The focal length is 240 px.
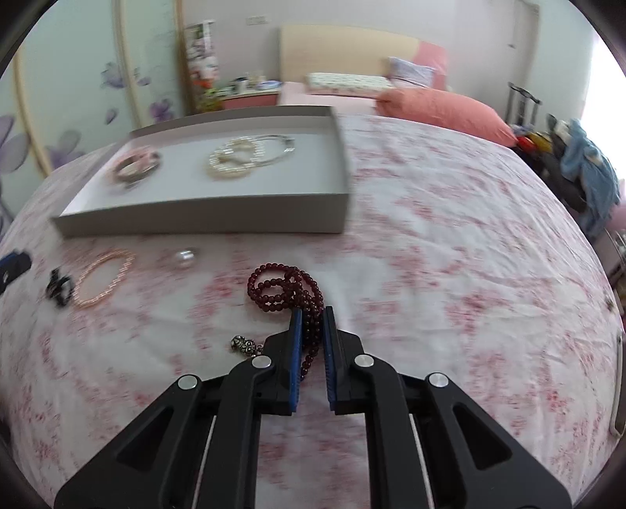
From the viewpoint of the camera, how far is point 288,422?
95 mm

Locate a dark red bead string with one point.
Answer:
(273, 289)

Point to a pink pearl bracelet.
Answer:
(102, 280)

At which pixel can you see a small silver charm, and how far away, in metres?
(245, 345), 0.119 metres

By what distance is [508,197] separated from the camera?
0.225m

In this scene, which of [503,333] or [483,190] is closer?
[503,333]

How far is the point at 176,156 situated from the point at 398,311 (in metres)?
0.304

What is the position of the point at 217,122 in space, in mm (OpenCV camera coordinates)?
(-134, -185, 286)

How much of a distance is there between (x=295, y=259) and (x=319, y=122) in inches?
8.66

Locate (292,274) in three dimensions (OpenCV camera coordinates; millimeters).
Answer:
(-12, 12, 144)

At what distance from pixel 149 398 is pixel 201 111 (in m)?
2.276

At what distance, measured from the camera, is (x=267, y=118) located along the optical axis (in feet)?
0.939

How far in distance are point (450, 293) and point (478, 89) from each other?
284.7 cm

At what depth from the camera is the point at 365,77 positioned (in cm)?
153.8

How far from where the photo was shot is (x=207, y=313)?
131 millimetres

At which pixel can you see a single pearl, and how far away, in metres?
(184, 258), 0.146 metres

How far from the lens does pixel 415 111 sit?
86.1 centimetres

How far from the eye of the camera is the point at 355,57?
1512 mm

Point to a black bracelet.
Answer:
(58,289)

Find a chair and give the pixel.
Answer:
(587,172)

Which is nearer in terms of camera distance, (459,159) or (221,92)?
(459,159)

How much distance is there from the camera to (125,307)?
12.8 cm

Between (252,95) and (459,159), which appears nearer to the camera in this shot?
(459,159)
